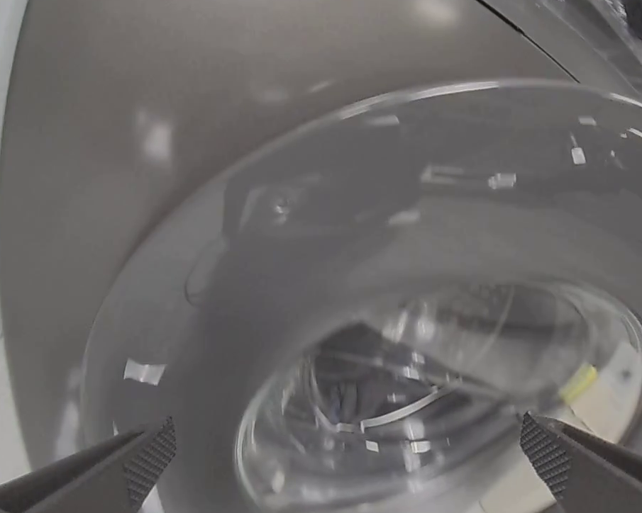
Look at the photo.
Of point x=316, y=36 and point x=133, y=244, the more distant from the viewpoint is point x=133, y=244.
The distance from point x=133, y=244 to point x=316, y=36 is 12.8 centimeters.
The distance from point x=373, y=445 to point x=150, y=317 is 33.7 centimeters.
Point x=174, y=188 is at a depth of 16.2 centimeters.
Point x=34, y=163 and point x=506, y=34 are 23.6 centimeters apart.
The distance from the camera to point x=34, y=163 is 13.9 centimeters.
